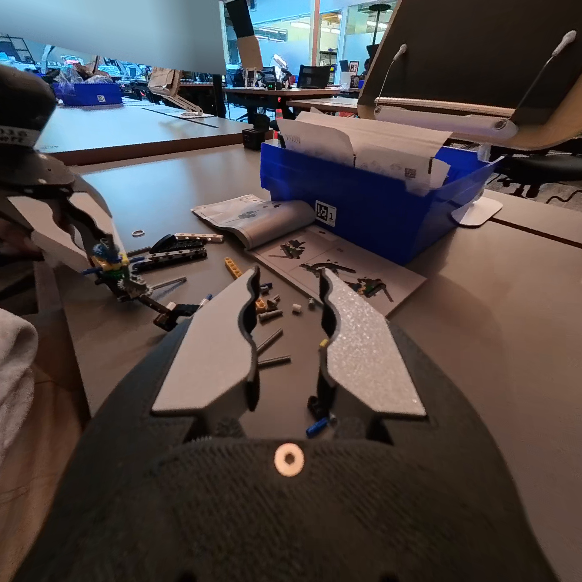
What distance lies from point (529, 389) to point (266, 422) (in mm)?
204

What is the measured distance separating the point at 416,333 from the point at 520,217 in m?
0.39

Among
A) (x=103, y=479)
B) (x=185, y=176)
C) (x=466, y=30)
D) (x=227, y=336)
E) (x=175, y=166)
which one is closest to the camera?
(x=103, y=479)

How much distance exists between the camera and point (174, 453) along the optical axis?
0.05 meters

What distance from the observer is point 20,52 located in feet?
11.87

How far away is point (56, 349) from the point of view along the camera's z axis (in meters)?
0.26

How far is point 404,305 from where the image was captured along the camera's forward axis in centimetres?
25.9

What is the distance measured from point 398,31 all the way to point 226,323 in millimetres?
571

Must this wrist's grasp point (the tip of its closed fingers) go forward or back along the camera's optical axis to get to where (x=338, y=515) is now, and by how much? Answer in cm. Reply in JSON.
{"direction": "back", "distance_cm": 11.0}

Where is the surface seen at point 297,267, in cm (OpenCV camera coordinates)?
(0.8, -2.9, 30.1)

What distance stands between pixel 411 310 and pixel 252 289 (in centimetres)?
19.7

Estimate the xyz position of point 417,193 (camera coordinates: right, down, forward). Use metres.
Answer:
(0.134, -0.103, 0.259)

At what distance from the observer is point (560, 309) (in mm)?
258

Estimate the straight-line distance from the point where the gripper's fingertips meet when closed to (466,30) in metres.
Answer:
0.45

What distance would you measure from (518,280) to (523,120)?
194 millimetres

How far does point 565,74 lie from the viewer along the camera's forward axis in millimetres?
270

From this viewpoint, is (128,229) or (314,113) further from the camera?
(128,229)

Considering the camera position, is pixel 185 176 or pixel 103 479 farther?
pixel 185 176

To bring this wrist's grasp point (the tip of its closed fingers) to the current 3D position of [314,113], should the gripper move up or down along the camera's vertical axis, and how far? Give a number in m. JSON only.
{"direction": "up", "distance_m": 0.233}

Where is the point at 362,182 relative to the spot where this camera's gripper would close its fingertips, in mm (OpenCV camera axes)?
(85, -113, 136)

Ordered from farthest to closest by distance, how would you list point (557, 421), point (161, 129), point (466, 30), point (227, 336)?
1. point (161, 129)
2. point (466, 30)
3. point (557, 421)
4. point (227, 336)

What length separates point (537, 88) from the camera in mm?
285

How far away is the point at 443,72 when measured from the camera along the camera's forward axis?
35.3 centimetres

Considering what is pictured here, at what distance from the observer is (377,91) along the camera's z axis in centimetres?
42.7

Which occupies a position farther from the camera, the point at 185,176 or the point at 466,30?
the point at 185,176

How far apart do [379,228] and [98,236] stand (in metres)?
0.33

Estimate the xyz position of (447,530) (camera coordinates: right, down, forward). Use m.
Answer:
(0.026, 0.040, 0.041)
